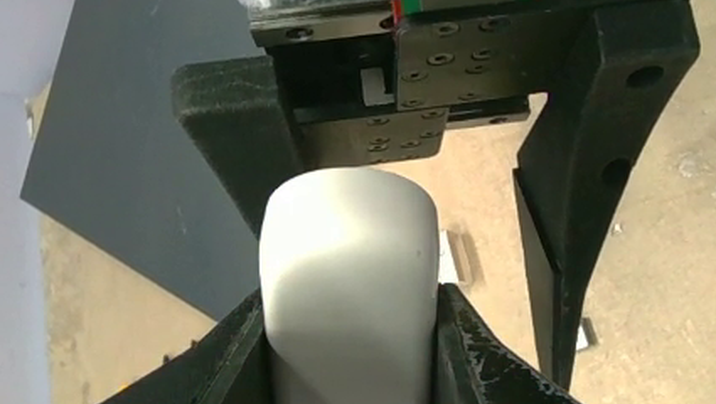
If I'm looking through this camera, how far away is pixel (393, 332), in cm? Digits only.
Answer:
11.8
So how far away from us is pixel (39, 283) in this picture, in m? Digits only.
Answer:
0.844
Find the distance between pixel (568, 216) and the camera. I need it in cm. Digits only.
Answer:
17.7
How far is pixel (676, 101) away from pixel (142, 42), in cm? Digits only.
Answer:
46.7
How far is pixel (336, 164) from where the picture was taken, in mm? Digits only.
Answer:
217
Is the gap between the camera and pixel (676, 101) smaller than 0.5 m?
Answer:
Yes
